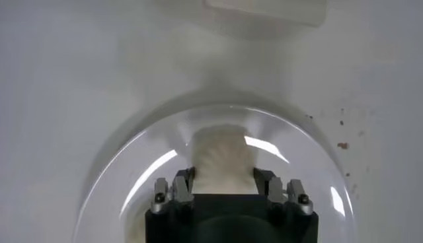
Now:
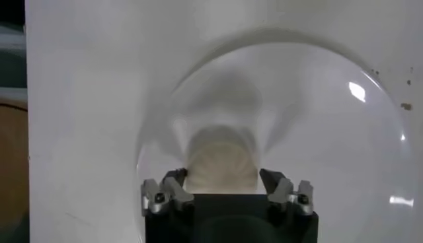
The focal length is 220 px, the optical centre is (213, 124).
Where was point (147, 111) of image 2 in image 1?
[86, 180]
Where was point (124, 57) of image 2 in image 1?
[59, 130]
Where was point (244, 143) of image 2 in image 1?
hidden
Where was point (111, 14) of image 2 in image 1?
[42, 89]
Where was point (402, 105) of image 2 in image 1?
[338, 145]
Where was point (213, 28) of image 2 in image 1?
[147, 92]
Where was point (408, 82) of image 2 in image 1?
[341, 122]
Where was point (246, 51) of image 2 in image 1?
[177, 115]
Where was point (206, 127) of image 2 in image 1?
[147, 190]
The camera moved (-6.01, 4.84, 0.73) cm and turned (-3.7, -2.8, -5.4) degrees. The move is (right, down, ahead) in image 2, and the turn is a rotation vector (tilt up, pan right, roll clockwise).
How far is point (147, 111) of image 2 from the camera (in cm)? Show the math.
In image 1: (86, 180)
Lens distortion: small
Corrected for the turn = (86, 180) rotated by (3.7, 2.8, 5.4) degrees = (98, 153)
Shift in x = 98 - 147 = -49 px
Pixels from centre = 98 - 213 = -115 px
Depth = (focal length × move right - pixels from centre × move ahead) / shift = (220 × (-6.01) - (-115) × 0.73) / (-49) = (-1322.2 - (-83.95)) / (-49) = -1238.25 / (-49) = 25.3 cm
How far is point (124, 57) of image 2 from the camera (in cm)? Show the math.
In image 1: (59, 130)
Lens distortion: small
Corrected for the turn = (59, 130) rotated by (3.7, 2.8, 5.4) degrees = (75, 102)
Shift in x = 75 - 124 = -49 px
Pixels from centre = 75 - 213 = -138 px
Depth = (focal length × move right - pixels from centre × move ahead) / shift = (220 × (-6.01) - (-138) × 0.73) / (-49) = (-1322.2 - (-100.74)) / (-49) = -1221.46 / (-49) = 24.9 cm
